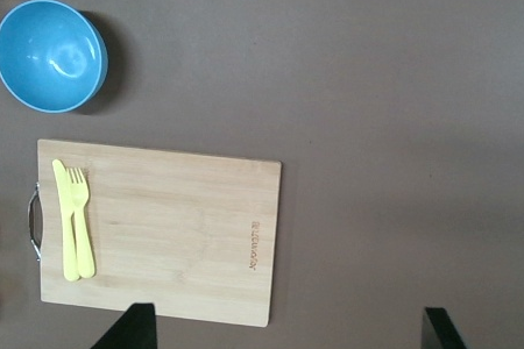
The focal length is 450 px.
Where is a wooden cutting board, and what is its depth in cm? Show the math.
Pixel: (175, 227)
Edge pixels: (42, 222), (274, 245)
Apparent span = sqrt((274 - 42)^2 + (245 - 222)^2) = 233 px
True span: about 32.7 cm
Distance from the camera = focal length * true span / apparent span = 450 * 32.7 / 233 = 63.2 cm
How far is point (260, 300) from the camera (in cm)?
63.6
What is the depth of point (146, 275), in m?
0.633
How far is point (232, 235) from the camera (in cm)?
61.8
